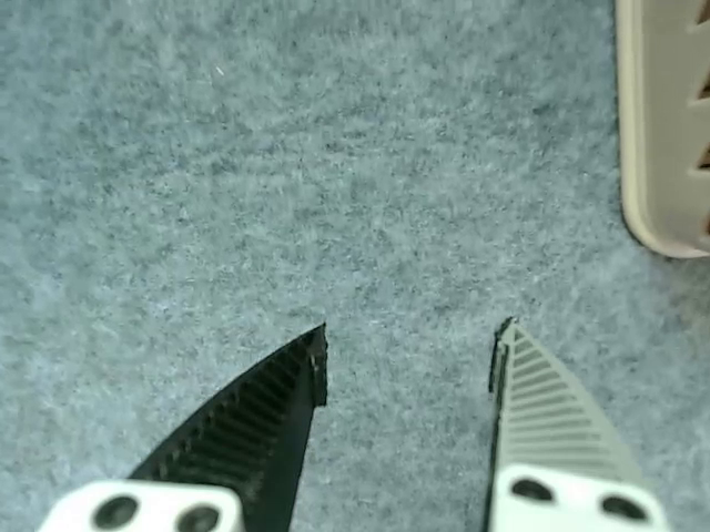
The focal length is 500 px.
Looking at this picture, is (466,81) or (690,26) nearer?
(690,26)

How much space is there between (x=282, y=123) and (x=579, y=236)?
9.1 centimetres

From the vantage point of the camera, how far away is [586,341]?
0.494ft

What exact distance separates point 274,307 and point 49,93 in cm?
9.0

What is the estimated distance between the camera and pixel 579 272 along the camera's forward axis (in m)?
0.147

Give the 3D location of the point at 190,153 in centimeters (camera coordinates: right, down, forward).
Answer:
(-4.8, -3.3, 14.6)

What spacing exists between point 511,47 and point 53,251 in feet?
0.480

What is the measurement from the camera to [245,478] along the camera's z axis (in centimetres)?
7.7

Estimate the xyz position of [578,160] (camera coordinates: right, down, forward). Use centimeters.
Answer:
(6.3, -3.0, 14.1)

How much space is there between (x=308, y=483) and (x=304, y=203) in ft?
0.297

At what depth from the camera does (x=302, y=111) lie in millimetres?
142

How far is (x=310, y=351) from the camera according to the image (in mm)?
119

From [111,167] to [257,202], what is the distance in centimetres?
4.4

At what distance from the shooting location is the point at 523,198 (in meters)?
0.144

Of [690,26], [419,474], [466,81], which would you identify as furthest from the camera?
[419,474]

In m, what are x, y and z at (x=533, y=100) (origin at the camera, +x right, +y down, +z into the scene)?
(0.049, -0.046, 0.139)

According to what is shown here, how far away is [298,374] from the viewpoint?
0.359 ft

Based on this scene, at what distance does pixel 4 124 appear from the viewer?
14.7 centimetres

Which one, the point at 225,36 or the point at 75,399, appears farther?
the point at 75,399

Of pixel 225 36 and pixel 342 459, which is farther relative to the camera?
pixel 342 459

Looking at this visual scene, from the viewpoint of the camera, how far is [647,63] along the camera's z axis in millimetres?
127

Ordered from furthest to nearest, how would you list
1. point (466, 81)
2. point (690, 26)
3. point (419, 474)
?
point (419, 474), point (466, 81), point (690, 26)
